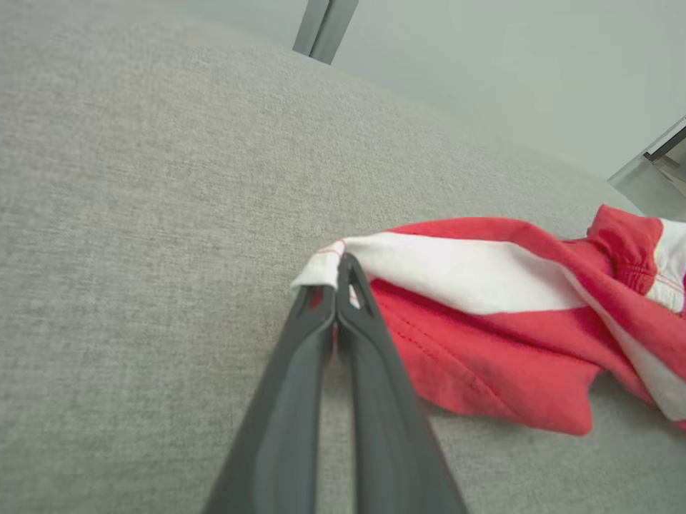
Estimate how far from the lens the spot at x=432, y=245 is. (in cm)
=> ~14.5 centimetres
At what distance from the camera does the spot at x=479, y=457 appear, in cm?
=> ~14.5 centimetres
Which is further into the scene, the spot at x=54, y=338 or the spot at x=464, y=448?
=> The spot at x=464, y=448
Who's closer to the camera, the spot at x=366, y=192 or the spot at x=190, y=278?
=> The spot at x=190, y=278
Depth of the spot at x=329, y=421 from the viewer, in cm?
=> ~12.4 centimetres
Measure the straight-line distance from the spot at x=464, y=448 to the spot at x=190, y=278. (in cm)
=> ~12.7 centimetres
